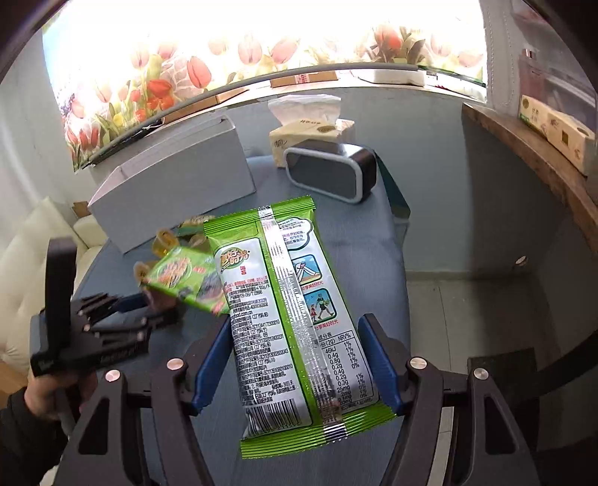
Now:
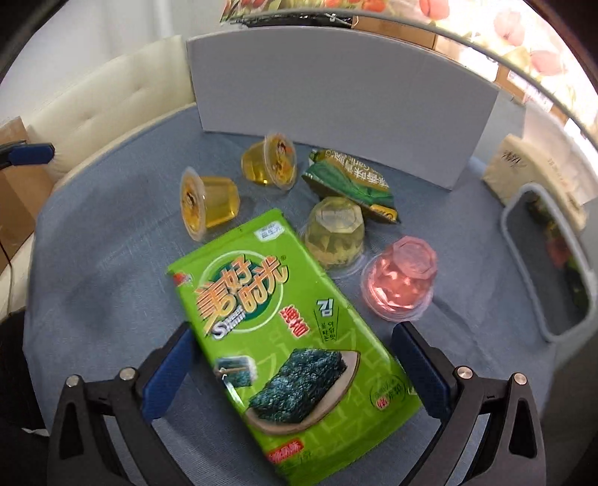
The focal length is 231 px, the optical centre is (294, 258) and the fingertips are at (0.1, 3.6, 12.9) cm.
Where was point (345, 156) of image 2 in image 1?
[190, 218]
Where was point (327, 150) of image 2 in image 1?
[181, 222]
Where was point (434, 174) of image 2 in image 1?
[240, 191]
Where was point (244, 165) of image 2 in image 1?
[155, 252]
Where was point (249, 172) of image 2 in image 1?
[159, 254]
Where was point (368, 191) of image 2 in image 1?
[205, 224]
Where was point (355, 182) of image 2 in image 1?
[198, 225]
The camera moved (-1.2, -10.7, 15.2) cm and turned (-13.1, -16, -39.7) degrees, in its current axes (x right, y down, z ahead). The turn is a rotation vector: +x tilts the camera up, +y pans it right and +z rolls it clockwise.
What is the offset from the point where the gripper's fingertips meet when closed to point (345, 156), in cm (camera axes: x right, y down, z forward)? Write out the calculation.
Same point in image 1: (190, 218)
Lens distortion: too large to triangulate
Depth ≈ 14.1 cm
Right of the camera ≈ 3.4 cm
Down from the camera ≈ -6.8 cm
From the fingertips = (right, down, depth) - fingertips = (3.4, -6.8, 14.1) - (0.1, 3.6, 12.9) = (3.3, -10.4, 1.2) cm
Between the fingers? no
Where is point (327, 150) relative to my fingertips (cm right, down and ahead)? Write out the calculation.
Same point in image 1: (181, 222)
Lens distortion: too large to triangulate
Depth ≈ 14.1 cm
Right of the camera ≈ 2.2 cm
Down from the camera ≈ -7.2 cm
From the fingertips = (right, down, depth) - fingertips = (2.2, -7.2, 14.1) - (0.1, 3.6, 12.9) = (2.1, -10.8, 1.2) cm
Between the fingers? no
